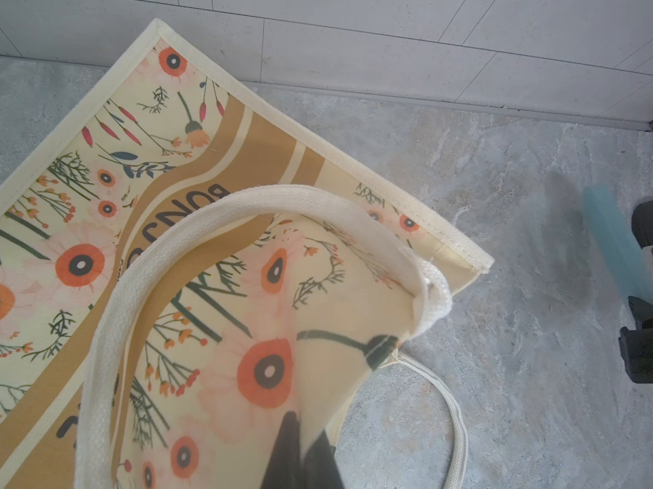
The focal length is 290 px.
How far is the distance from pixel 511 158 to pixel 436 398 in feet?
1.211

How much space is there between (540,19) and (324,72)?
0.881 ft

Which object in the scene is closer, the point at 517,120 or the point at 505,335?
the point at 505,335

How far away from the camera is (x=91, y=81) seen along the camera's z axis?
33.6cm

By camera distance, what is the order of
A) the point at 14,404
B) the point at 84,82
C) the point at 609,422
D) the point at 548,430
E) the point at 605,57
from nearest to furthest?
the point at 14,404, the point at 84,82, the point at 548,430, the point at 609,422, the point at 605,57

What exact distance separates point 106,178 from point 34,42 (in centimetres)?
18.9

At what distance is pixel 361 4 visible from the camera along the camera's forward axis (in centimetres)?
33.9

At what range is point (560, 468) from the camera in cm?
38.7

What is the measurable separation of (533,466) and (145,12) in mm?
688

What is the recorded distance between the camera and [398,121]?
0.448 metres

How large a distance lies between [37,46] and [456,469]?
2.270 ft

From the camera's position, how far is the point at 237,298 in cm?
15.1

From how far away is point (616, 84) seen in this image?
0.504m

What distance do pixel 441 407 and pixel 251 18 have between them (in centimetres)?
49.0

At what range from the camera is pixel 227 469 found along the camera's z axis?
4.38 inches

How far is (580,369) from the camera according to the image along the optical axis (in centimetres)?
43.0

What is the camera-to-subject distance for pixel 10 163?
0.954 ft

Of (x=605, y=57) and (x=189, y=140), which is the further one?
(x=605, y=57)

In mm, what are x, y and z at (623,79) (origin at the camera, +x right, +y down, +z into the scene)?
(456, -238, 498)

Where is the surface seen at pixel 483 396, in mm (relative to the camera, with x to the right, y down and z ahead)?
(201, 185, 380)

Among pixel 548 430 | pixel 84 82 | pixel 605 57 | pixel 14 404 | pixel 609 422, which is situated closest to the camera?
pixel 14 404

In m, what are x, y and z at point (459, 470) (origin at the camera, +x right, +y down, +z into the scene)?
(0.160, 0.256, 0.349)
